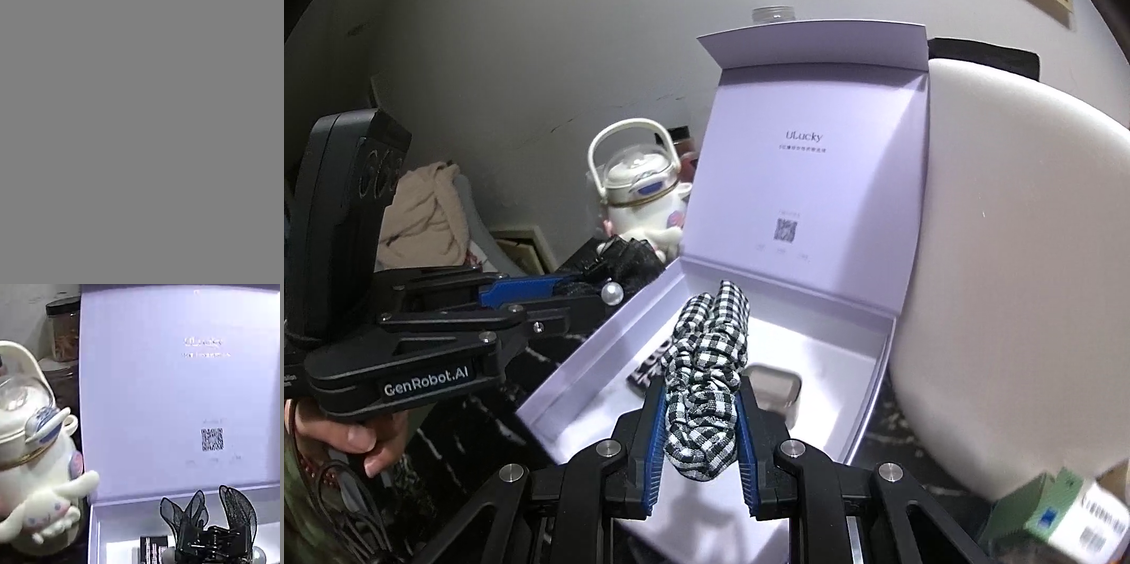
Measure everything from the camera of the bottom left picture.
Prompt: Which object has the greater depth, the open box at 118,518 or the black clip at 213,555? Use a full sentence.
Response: Of the open box at 118,518 and the black clip at 213,555, the one farther from the camera is the open box.

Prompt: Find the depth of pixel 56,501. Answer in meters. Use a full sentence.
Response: The depth of pixel 56,501 is 0.234m.

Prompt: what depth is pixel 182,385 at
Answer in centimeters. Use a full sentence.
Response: Pixel 182,385 has a depth from the camera of 27.4cm.

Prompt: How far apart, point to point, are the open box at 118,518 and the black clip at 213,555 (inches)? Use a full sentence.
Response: The real-world distance between the open box at 118,518 and the black clip at 213,555 is approximately 6.8in.

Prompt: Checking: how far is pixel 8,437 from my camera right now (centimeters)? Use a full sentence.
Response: From where the picture was taken, pixel 8,437 is about 21.6cm away.

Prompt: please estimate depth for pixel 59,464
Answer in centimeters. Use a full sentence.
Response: Pixel 59,464 sits 24.7cm from the camera.

